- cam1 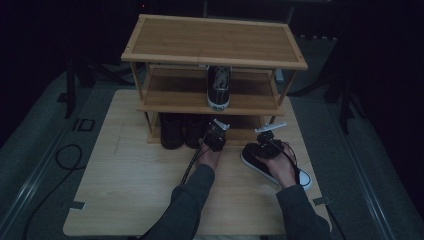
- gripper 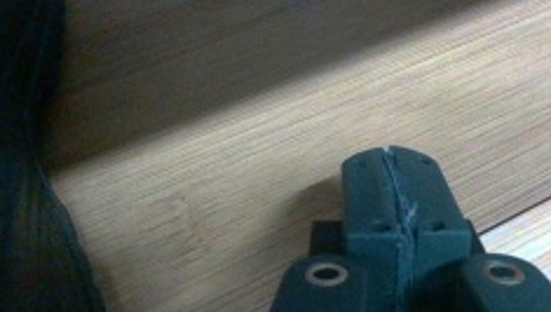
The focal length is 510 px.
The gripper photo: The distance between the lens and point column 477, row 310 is 62 millimetres.
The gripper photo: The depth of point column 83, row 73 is 150 millimetres.
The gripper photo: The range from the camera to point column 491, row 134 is 123 millimetres.
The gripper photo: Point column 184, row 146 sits 132 millimetres from the camera.
